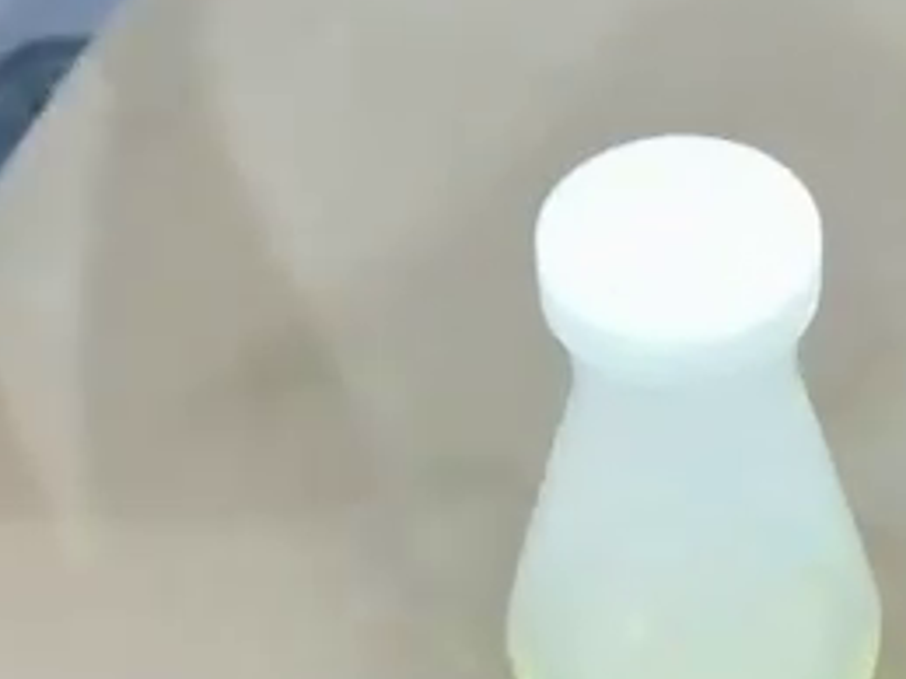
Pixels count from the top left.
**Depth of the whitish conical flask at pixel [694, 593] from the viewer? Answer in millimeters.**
269 mm

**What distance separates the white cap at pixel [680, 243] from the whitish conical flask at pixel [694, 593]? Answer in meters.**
0.081 m

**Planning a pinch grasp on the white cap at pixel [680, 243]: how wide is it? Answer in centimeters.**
4.9 cm

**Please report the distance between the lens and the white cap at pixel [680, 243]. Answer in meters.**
0.219 m

